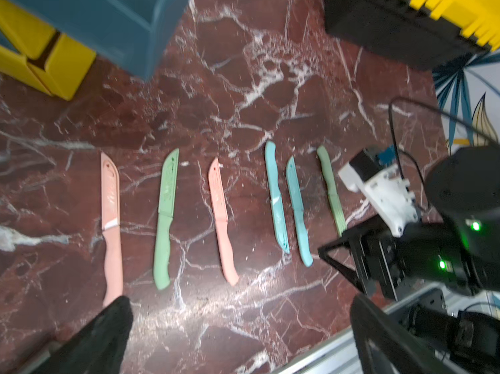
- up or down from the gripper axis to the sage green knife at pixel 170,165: down
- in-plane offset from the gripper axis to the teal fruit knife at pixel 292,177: right 9.1 cm, down 8.5 cm
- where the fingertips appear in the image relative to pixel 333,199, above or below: below
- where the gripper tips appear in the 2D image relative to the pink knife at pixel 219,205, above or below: below
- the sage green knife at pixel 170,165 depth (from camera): 30.4 cm
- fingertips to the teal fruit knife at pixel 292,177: 30.7 cm
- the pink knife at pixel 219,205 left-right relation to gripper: left
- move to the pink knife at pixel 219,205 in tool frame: left 3.0 cm, down 9.2 cm, forward 21.0 cm
